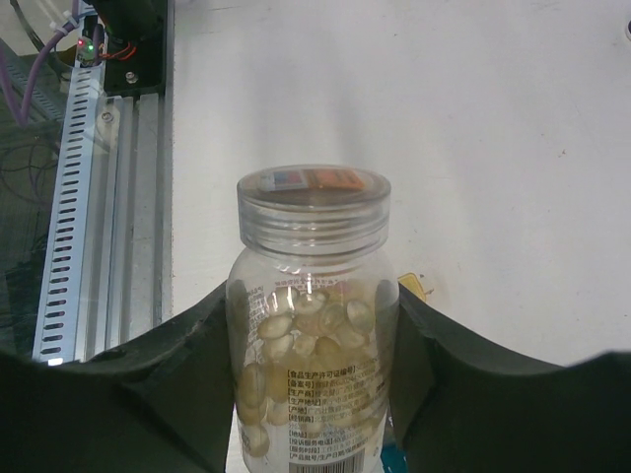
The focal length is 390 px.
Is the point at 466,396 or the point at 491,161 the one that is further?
the point at 491,161

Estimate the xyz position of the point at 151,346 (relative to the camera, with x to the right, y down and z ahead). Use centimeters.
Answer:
(-3.5, 2.3, 8.1)

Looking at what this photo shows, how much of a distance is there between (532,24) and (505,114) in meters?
0.150

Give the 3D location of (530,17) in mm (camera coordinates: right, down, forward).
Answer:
(265, -276, 471)

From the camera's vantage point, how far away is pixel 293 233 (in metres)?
0.084

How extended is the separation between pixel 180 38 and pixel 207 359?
0.495 metres

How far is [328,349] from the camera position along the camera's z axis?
9.2 cm

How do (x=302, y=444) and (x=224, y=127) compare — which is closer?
(x=302, y=444)

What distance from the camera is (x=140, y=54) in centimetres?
46.0

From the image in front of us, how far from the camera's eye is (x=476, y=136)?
407 mm

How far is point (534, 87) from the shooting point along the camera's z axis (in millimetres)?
430

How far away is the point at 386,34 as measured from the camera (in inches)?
18.36

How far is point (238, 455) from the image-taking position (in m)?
0.304

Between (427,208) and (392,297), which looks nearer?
(392,297)

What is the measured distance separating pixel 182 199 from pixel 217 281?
0.097m

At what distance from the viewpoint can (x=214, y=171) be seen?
401 millimetres

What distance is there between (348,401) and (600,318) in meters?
0.336
